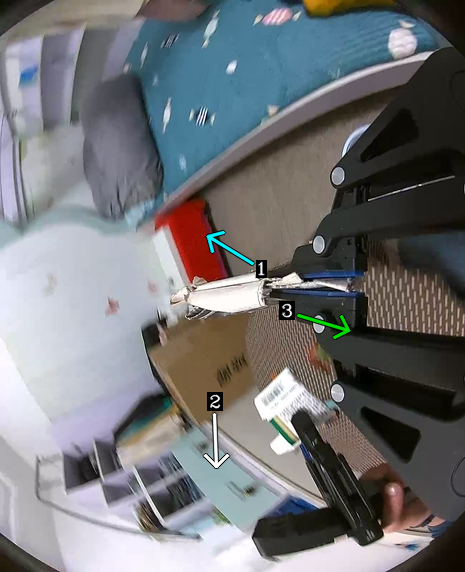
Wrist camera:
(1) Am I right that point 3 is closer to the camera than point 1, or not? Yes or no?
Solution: Yes.
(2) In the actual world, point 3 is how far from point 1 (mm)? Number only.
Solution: 1502
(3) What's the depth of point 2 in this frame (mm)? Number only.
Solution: 869
